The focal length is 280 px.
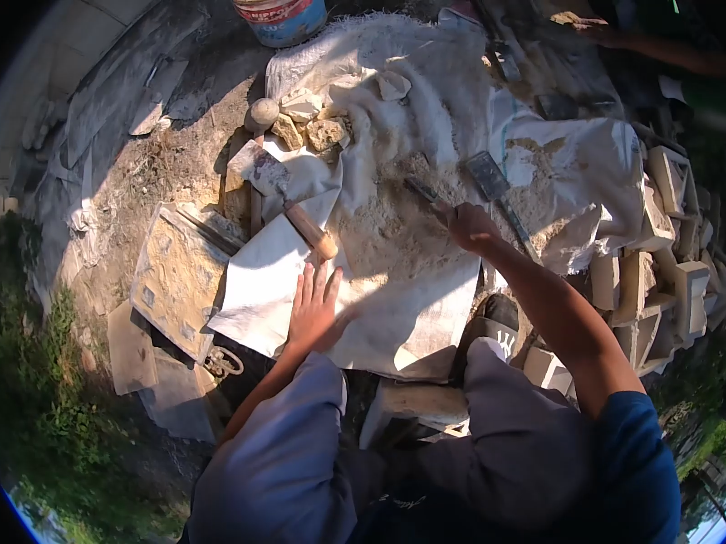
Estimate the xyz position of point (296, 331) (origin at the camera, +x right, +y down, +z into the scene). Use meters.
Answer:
(-0.124, 0.109, 0.498)

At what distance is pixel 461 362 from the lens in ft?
1.83

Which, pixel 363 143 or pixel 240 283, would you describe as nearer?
pixel 240 283

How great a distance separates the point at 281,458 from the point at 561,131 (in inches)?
29.79

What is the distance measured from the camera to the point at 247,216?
52.6 centimetres

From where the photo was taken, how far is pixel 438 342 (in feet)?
1.84

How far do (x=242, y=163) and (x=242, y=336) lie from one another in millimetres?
311

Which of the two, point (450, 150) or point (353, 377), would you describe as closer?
point (450, 150)

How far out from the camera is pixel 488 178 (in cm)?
50.6

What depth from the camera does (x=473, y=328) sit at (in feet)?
1.82

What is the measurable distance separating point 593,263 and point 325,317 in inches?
26.20

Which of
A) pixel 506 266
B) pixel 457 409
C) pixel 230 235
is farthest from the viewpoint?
pixel 230 235

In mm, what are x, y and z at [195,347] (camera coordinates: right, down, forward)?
(-328, 142, 459)

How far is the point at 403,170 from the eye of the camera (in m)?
0.53

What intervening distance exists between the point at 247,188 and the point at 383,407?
50.2cm

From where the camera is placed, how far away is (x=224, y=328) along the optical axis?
435 millimetres

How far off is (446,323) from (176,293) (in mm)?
537

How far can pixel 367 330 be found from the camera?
564 millimetres

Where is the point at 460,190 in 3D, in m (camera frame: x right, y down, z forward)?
(0.196, -0.168, 0.527)

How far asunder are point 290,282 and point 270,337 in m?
0.11

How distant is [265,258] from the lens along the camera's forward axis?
1.466 ft

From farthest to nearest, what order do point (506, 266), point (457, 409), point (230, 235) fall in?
1. point (230, 235)
2. point (457, 409)
3. point (506, 266)
